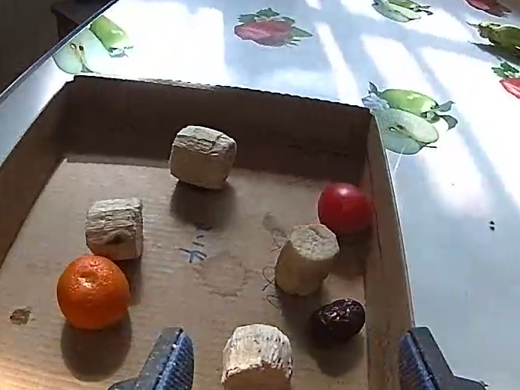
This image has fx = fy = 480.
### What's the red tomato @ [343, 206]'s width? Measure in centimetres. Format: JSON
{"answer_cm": 2.9}

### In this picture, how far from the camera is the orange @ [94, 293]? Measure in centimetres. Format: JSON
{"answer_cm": 18.5}

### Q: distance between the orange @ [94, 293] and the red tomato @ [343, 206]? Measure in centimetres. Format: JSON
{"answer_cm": 12.9}

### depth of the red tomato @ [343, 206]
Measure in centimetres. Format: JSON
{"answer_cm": 24.4}

